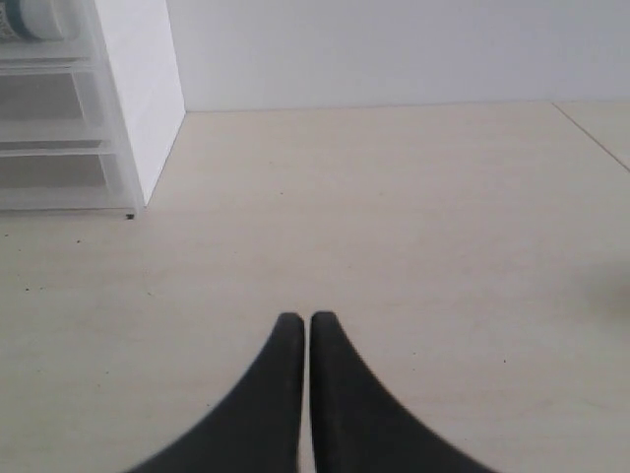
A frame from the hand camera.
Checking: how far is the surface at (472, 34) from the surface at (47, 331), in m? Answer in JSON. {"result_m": 0.564}
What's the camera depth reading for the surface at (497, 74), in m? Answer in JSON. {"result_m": 0.647}
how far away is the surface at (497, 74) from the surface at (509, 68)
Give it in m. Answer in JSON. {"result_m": 0.016}
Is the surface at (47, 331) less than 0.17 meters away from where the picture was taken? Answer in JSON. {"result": false}
